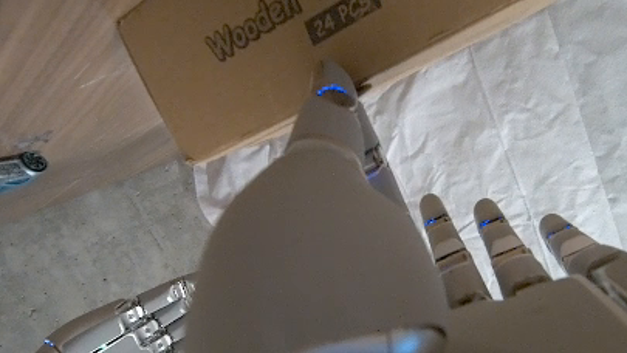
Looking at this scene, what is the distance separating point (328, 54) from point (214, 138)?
0.067m

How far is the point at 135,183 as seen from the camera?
864mm

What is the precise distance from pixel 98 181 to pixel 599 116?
32.80 inches

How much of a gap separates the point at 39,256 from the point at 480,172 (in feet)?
2.592

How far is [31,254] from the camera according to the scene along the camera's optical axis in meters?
0.703

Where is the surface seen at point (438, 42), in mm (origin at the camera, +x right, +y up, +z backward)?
(49, 47, -131)

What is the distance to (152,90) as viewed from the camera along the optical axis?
0.184m

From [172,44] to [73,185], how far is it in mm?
534

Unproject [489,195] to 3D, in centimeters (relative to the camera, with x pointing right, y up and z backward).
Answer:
(31.6, -3.0, -56.4)

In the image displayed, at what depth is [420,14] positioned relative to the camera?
131 mm

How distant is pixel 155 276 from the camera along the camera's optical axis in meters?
0.827

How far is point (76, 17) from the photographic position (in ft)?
0.558

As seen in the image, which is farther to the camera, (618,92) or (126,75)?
(618,92)

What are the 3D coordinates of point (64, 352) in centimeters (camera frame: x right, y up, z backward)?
(-20.2, -13.7, -32.2)

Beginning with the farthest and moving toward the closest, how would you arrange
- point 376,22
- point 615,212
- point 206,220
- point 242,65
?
point 206,220
point 615,212
point 242,65
point 376,22

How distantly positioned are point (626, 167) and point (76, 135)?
662mm

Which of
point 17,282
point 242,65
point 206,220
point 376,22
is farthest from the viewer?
point 206,220

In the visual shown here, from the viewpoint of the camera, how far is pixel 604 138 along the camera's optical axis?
439 mm

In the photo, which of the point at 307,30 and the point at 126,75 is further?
the point at 126,75

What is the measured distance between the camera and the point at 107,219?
0.802 m

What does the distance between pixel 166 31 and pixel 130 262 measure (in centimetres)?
73.8

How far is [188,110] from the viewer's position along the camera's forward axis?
179mm
